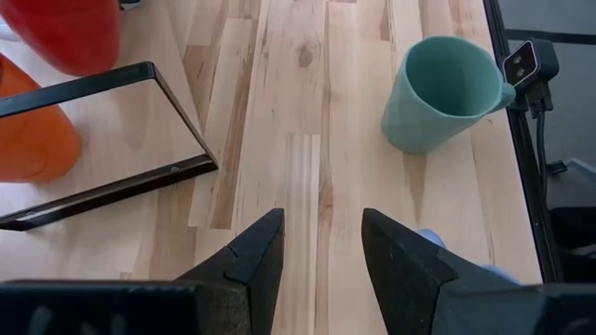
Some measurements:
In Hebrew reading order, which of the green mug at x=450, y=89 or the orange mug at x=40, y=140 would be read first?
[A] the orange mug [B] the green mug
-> [B]
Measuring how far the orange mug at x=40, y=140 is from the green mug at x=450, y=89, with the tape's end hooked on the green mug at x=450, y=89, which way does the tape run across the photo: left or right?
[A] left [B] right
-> [A]
